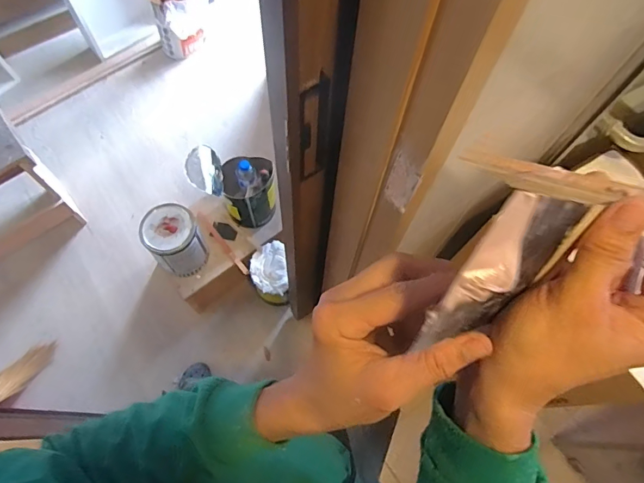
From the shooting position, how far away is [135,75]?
2.044 metres

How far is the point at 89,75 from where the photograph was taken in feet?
6.651

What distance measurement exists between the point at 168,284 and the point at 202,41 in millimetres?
1419

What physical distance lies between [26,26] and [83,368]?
1778 millimetres

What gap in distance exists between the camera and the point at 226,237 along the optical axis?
144.3 centimetres

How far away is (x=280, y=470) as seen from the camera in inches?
15.53

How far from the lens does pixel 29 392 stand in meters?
1.378

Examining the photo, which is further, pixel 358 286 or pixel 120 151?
pixel 120 151

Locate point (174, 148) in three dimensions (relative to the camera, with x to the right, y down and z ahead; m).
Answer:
(-0.706, -0.445, 1.945)

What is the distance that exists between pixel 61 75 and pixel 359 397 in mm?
2393

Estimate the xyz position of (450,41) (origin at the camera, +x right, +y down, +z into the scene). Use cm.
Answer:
(10.1, -15.9, 34.3)

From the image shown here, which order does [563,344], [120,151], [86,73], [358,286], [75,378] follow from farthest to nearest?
[86,73], [120,151], [75,378], [358,286], [563,344]

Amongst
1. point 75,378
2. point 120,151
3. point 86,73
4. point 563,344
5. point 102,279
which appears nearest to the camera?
point 563,344

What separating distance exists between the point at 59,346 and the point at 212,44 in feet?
5.367

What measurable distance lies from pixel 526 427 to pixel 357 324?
11.4 centimetres

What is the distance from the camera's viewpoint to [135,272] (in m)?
1.577

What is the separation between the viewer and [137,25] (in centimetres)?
216.7

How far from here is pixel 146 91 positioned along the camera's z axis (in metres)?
2.010

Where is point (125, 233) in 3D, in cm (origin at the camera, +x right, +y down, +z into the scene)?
(-81.1, -3.5, 166.9)

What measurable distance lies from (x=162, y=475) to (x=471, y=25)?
0.420m

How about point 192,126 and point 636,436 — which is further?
point 192,126

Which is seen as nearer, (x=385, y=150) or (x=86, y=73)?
(x=385, y=150)

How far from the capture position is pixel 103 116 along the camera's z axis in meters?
1.934
